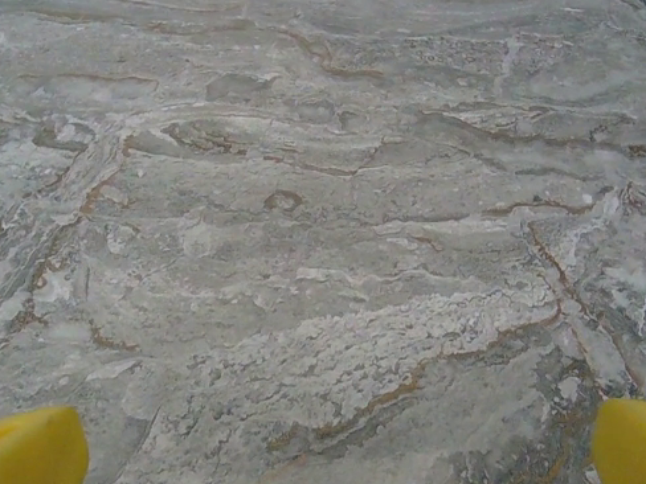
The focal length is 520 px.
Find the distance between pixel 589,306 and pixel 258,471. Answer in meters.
About 0.123 meters apart.
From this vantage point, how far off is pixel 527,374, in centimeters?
About 16.3 centimeters.
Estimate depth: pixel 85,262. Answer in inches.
The camera is 7.3 inches from pixel 85,262.
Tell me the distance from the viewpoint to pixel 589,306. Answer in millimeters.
178 millimeters.
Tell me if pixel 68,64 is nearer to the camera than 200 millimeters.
No
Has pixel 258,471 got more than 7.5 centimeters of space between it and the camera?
Yes
